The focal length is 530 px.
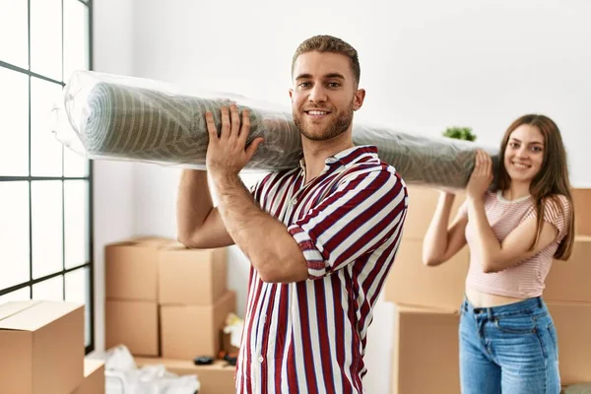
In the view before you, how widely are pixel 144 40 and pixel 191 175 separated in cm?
223

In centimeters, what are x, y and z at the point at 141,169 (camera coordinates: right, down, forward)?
(-97, -17, 335)

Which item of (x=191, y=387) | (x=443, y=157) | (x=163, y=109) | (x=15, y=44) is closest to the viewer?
(x=163, y=109)

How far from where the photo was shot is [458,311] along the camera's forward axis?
7.48ft

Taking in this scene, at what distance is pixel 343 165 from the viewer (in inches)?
46.0

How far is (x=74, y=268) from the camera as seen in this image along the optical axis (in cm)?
274

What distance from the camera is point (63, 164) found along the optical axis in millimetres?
2635

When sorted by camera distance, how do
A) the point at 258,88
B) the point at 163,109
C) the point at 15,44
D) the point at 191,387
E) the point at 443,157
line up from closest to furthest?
1. the point at 163,109
2. the point at 443,157
3. the point at 15,44
4. the point at 191,387
5. the point at 258,88

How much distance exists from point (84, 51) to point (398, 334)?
6.98ft

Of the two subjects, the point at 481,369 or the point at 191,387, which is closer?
the point at 481,369

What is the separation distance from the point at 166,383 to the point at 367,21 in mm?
2279

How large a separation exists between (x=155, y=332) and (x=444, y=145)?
1.99 metres

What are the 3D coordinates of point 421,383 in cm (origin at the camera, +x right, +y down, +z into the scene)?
(55, 81, 232)

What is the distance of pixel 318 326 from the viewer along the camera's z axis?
1091 millimetres

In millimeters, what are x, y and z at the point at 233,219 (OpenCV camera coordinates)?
(-122, 44, 1060)

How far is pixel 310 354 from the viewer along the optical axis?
108 cm

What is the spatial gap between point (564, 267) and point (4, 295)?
2.28m

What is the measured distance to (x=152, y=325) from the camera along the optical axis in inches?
117

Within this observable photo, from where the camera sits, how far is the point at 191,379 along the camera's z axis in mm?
2734

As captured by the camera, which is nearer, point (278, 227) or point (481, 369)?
point (278, 227)

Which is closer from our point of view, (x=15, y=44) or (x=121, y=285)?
(x=15, y=44)

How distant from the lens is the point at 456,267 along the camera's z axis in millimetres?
2340

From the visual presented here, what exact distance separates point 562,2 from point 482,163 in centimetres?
173
